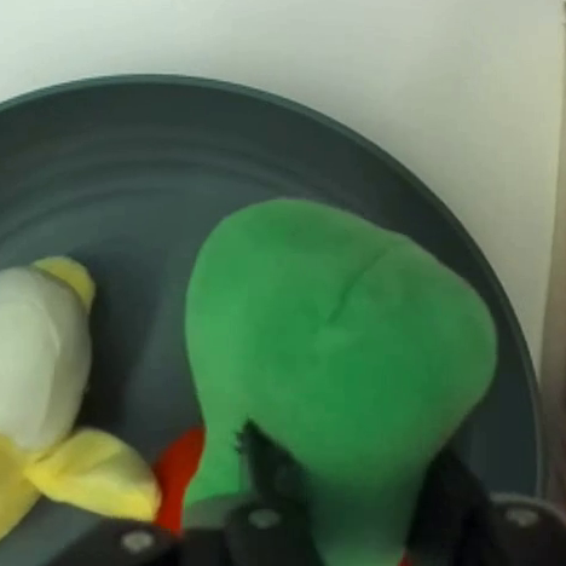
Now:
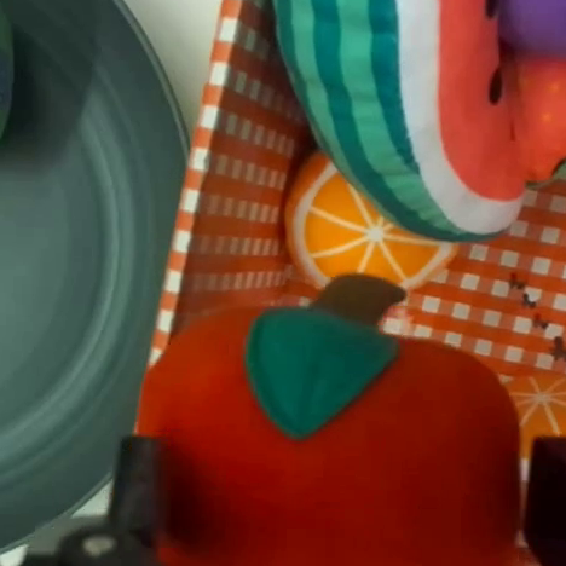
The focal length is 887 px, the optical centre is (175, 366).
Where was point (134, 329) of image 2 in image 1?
hidden
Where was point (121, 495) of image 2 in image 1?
on the gripper
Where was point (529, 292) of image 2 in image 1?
out of view
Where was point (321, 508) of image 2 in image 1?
out of view
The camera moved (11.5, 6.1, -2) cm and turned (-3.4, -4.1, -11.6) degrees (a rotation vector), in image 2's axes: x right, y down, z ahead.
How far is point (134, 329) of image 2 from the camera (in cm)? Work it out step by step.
Same point in image 1: hidden, so can't triangulate
Depth ≈ 33.1 cm
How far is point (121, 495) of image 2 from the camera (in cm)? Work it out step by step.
Same point in image 1: it moves with the camera, so can't triangulate
Depth ≈ 13.7 cm
